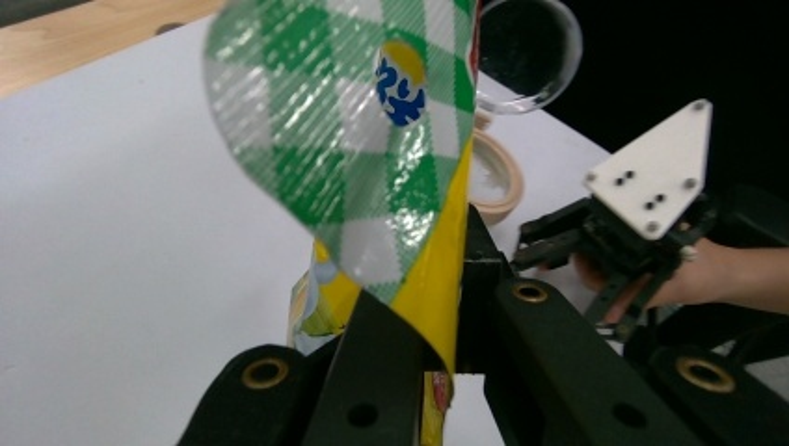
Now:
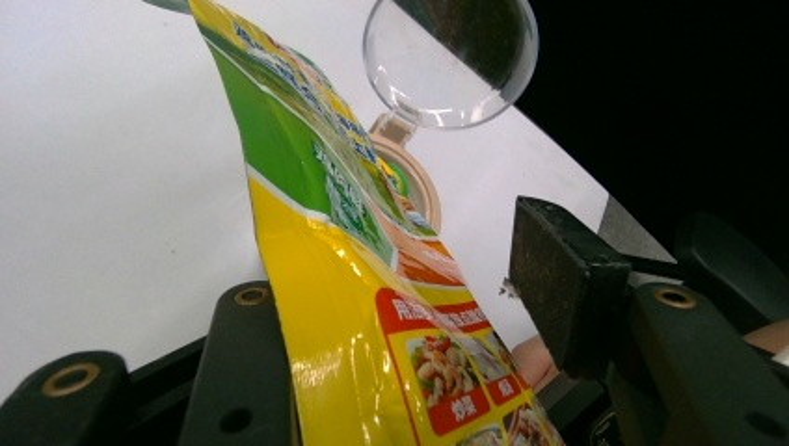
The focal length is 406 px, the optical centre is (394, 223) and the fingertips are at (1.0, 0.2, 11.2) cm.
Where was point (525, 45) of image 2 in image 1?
[572, 42]
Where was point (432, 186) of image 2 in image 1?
[513, 157]
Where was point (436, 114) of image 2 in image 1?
[513, 104]
